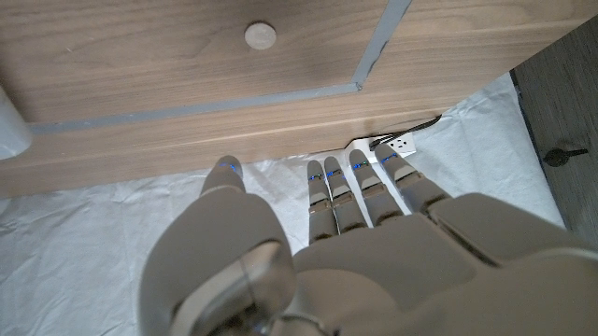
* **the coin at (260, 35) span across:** 0.9 inches
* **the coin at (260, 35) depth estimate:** 6.2 inches
